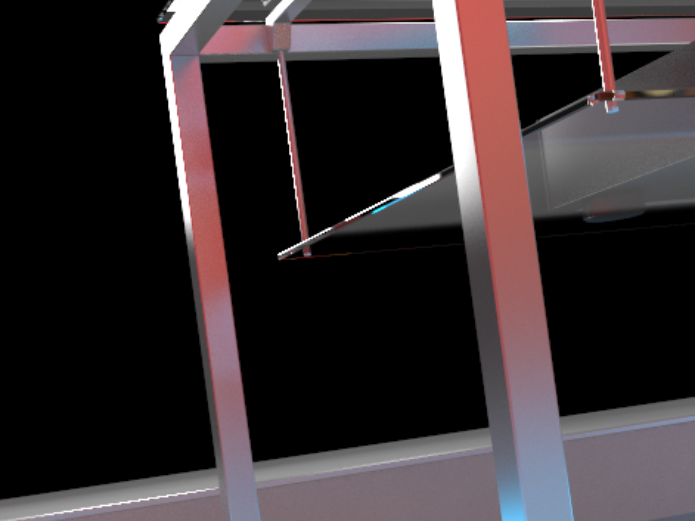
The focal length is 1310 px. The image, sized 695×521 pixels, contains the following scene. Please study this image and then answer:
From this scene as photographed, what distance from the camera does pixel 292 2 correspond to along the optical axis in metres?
1.08

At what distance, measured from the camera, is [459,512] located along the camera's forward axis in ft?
6.22

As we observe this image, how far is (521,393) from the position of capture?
592mm

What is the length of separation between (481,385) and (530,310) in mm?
2242

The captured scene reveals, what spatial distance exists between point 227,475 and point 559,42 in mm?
513

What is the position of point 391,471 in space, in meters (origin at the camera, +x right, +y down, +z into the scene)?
(0.06, 0.30, 1.87)

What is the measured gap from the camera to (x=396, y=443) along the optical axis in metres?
2.62

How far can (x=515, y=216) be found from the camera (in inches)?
23.8

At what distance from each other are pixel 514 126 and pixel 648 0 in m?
0.70

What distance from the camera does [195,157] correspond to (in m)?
1.10

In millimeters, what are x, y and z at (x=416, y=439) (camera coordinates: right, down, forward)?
(145, 372, 2707)

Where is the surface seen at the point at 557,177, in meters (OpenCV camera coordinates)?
(0.14, -0.05, 0.87)

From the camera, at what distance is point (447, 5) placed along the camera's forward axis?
62cm

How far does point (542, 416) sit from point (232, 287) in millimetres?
2090

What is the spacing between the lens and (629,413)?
252cm

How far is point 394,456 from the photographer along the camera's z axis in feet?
6.74
